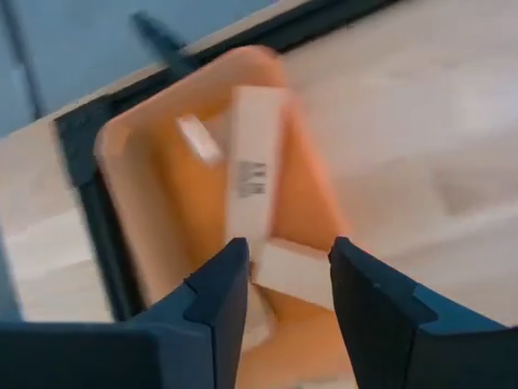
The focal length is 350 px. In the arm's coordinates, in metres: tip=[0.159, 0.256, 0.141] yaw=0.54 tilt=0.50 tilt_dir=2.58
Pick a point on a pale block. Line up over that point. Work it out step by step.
Pale block: at (292, 266)
Spot straight below the gripper: (315, 245)
Offset right in the image ≈ -0.012 m
Offset up in the image ≈ -0.013 m
Image right, in the arm's axes = (cos(yaw), sin(yaw)) = (cos(0.54), sin(0.54)) = (0.858, 0.514)
Image up, in the arm's axes = (-sin(yaw), cos(yaw)) = (-0.514, 0.858)
Move = offset right × image right + offset up × image up = -0.012 × (0.858, 0.514) + (-0.013) × (-0.514, 0.858) = (-0.004, -0.017) m
New position = tip + move = (0.159, 0.256) + (-0.004, -0.017) = (0.155, 0.239) m
Length of the move = √((-0.004)² + (-0.017)²) = 0.017 m
Already lined up (within 0.02 m)? 0.017 < 0.02, so yes
